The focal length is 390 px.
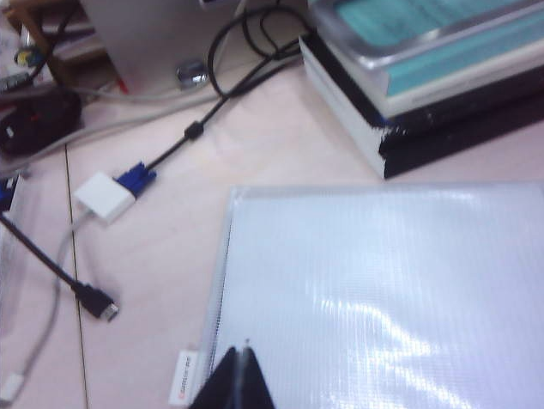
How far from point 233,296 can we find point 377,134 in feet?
0.680

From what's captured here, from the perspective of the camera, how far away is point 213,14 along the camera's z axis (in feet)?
1.606

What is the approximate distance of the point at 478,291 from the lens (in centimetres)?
32.0

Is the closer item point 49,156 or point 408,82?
point 408,82

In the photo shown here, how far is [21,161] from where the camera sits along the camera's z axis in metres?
0.494

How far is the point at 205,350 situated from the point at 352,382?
0.396 feet

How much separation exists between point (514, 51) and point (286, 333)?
0.357 meters

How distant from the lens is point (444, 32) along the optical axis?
37.5cm

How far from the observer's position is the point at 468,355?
29.2cm

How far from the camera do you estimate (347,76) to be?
0.437m

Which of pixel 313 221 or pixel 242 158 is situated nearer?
pixel 313 221

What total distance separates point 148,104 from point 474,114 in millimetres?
403

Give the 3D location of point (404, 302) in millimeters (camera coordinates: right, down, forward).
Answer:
(111, 82, 324)

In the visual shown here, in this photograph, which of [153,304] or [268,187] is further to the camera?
[268,187]

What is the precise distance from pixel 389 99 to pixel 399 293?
18.4 cm

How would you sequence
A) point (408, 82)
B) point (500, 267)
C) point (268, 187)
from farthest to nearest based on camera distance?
point (268, 187) > point (408, 82) > point (500, 267)

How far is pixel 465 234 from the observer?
13.94 inches

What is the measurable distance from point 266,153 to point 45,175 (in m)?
0.272

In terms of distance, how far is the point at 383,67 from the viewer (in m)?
0.363

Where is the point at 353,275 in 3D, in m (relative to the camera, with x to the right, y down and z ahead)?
(0.073, 0.063, 0.346)

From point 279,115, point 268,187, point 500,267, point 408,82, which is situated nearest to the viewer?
point 500,267

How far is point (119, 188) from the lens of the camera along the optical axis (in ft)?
1.411

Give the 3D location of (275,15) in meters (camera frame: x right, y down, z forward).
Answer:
(0.004, -0.240, 0.497)
